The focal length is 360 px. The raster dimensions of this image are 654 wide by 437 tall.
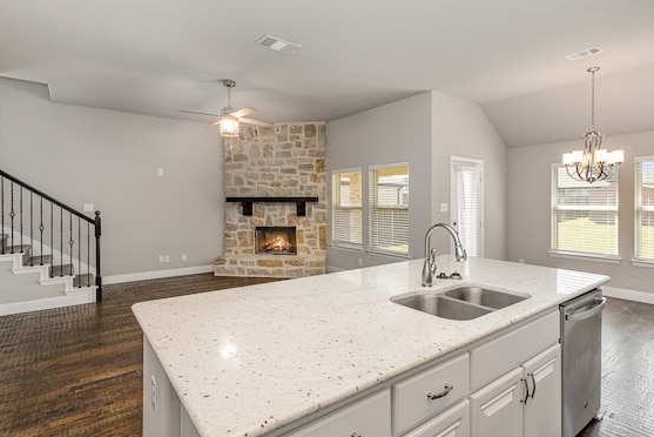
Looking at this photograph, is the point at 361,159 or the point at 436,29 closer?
the point at 436,29

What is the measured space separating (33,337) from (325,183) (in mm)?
4700

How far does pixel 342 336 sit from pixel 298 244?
218 inches

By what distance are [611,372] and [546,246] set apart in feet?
11.0

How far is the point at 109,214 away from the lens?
19.7ft

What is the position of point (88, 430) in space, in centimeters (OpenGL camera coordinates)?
(-149, -132, -229)

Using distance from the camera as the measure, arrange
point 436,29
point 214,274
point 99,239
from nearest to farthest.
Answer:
point 436,29
point 99,239
point 214,274

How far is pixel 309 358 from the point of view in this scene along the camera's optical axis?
119cm

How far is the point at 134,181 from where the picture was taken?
20.3 ft

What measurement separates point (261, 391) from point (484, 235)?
564 centimetres

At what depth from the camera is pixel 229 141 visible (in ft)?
22.8

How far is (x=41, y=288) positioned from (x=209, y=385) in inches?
199

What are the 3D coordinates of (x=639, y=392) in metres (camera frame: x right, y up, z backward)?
(2.36, -1.32, -2.72)

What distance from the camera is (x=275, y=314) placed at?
1642 mm

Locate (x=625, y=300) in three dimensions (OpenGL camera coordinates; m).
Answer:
(4.24, -1.16, -5.08)

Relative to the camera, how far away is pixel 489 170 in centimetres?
599

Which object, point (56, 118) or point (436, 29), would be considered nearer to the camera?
point (436, 29)

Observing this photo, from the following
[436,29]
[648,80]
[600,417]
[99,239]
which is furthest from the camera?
[99,239]

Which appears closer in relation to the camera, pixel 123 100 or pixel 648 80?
pixel 648 80

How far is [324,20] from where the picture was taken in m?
3.00

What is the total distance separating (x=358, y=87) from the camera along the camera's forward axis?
15.6 ft

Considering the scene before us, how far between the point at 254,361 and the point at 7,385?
9.52 feet

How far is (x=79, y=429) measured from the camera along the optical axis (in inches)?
90.8
